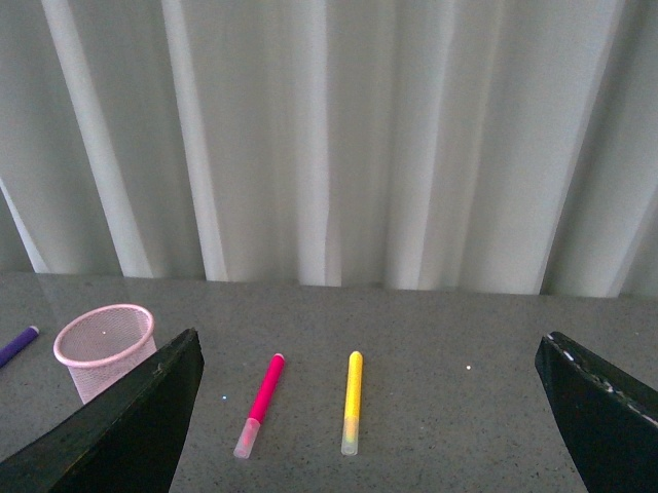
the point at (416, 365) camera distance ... 50.0 centimetres
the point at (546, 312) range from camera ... 59.4 centimetres
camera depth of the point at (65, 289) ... 65.2 centimetres
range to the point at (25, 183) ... 62.5 centimetres
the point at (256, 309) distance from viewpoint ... 60.5 centimetres
